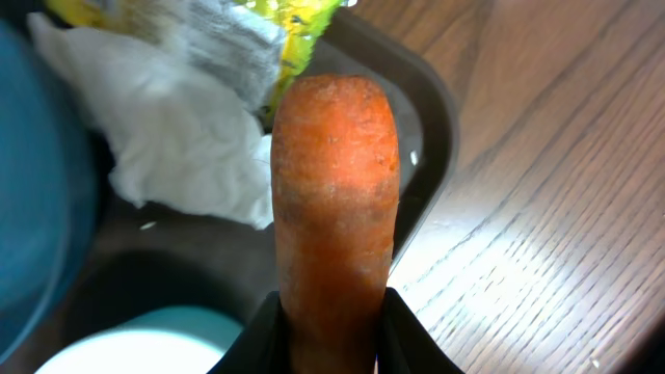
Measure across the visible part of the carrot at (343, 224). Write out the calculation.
True size ≈ 2.6 cm
Edges: (275, 224), (394, 224)
Size in pixels = 394 - 275 = 119 px
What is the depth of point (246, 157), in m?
0.16
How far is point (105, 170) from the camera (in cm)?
16.1
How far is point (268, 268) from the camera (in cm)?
18.6
